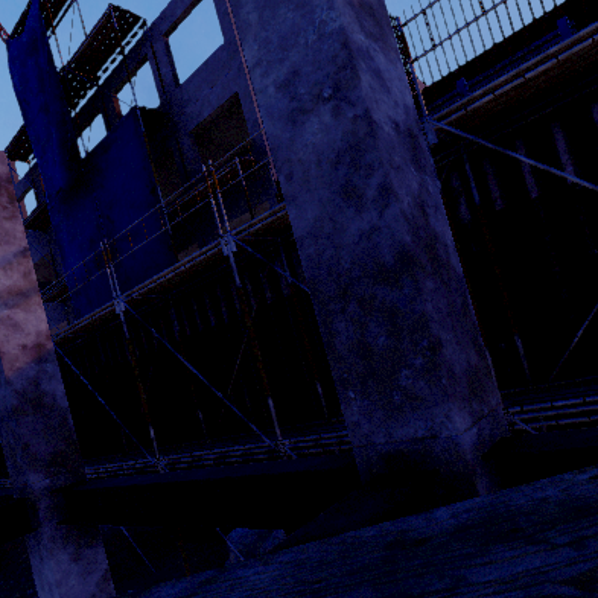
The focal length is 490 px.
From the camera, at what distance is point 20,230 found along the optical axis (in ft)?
19.8

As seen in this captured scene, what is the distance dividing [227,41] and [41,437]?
1623cm

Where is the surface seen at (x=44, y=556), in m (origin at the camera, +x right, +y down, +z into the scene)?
(-2.85, 2.89, 5.17)

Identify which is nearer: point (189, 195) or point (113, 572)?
point (113, 572)

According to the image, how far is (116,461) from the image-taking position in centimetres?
1333

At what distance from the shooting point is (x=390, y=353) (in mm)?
2361

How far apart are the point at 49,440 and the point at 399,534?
5.18 m

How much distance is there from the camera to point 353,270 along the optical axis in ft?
8.08

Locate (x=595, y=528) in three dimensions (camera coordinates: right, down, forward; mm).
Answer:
(783, 610, 1241)

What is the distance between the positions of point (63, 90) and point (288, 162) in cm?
2243

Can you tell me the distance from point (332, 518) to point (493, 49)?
13.3 metres

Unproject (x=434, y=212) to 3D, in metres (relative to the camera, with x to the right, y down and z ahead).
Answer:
(0.72, -0.45, 2.65)

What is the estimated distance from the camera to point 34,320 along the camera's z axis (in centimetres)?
580

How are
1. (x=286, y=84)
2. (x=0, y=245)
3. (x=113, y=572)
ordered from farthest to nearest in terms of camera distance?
(x=113, y=572) → (x=0, y=245) → (x=286, y=84)

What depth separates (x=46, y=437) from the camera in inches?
215

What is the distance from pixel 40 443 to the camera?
17.7 feet

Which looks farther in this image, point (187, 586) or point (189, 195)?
point (189, 195)

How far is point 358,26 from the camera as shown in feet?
8.37

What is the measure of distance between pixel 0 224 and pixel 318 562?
595cm

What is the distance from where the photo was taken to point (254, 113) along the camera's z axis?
1728 cm

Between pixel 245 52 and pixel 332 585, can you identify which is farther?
pixel 245 52

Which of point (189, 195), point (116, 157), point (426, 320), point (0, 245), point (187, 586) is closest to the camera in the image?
point (187, 586)

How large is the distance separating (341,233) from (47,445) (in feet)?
15.6
